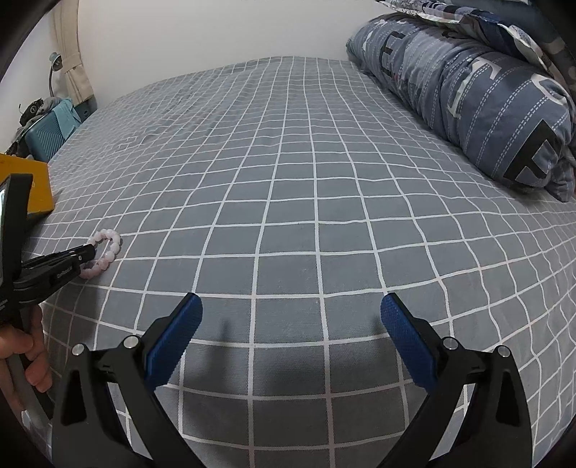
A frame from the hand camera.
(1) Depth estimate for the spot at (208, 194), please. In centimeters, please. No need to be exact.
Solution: 24
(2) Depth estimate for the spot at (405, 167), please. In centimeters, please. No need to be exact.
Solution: 27
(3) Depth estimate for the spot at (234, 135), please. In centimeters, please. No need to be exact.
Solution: 37
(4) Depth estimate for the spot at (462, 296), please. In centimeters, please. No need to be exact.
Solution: 14
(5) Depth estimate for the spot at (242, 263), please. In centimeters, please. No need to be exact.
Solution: 18
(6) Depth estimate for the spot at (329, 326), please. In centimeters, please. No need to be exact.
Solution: 14
